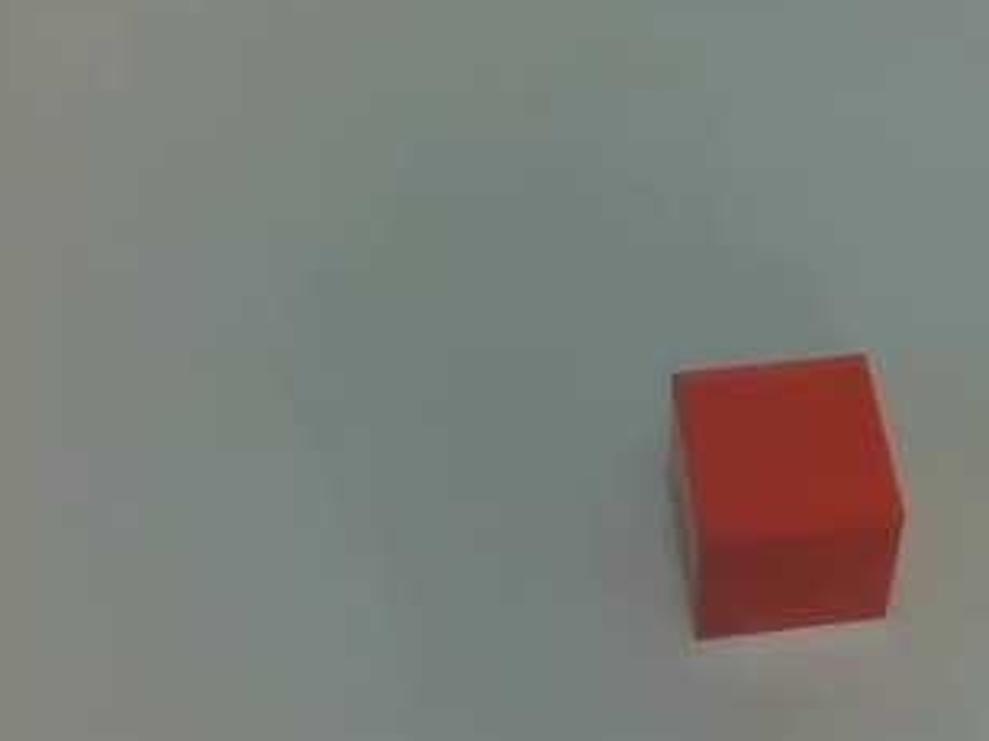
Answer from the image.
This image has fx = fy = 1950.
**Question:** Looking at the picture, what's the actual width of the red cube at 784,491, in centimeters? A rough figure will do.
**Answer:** Best guess: 4 centimeters.

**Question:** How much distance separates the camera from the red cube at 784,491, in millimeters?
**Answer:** Approximately 353 millimeters.

